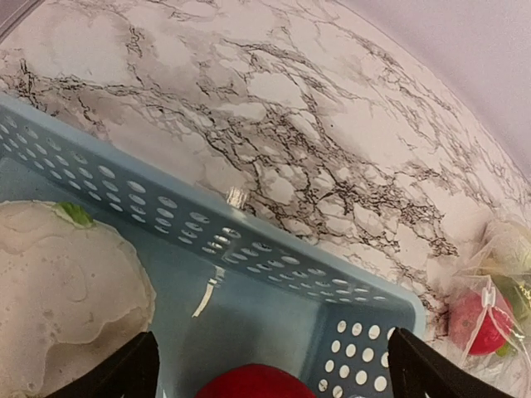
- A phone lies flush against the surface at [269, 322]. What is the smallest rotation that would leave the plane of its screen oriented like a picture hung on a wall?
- 89 degrees
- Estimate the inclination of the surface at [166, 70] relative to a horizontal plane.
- 0 degrees
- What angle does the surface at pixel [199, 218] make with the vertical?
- 4 degrees
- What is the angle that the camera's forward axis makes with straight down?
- 28 degrees
